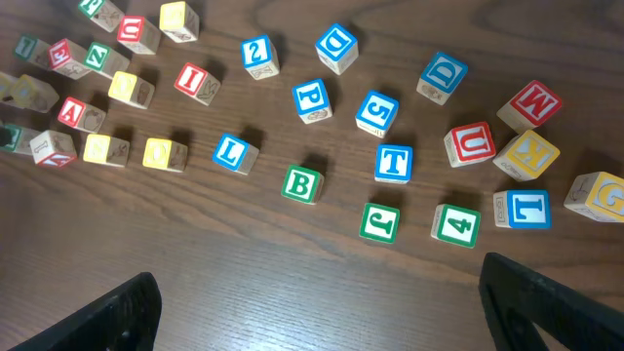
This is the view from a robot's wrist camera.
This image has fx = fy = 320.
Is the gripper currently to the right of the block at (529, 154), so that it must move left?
Nope
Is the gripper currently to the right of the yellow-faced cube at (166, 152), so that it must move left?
Yep
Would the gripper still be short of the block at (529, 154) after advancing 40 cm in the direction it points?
Nope
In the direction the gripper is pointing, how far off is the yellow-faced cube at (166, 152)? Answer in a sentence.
Measured along the approach axis, the fingertips are short of the yellow-faced cube at (166, 152) by 229 mm.
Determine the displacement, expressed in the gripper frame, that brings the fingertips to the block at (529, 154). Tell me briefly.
Shift 179 mm right, 20 mm down and 168 mm forward.
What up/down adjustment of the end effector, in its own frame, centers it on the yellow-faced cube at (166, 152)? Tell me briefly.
It's 43 mm down in the gripper's frame.
